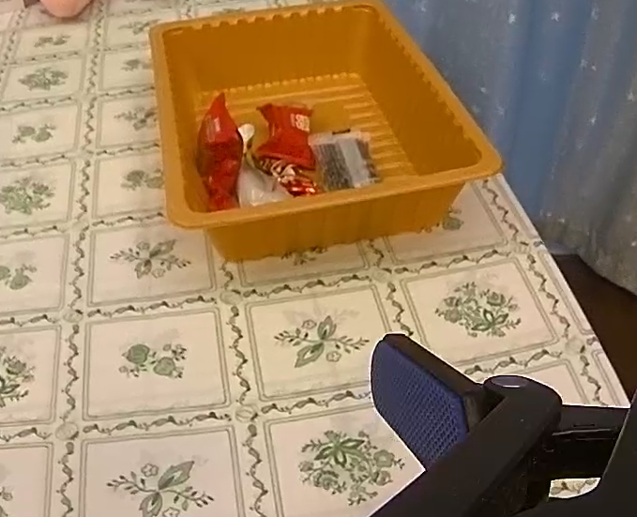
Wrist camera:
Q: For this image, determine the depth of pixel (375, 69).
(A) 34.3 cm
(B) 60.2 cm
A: B
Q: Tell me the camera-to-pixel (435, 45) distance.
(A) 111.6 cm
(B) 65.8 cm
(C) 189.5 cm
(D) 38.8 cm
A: A
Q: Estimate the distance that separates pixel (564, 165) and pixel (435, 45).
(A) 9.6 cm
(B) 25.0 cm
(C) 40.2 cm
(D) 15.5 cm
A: C
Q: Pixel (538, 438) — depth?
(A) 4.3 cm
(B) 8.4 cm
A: B
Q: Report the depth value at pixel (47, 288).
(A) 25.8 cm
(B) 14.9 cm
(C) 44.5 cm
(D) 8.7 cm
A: C
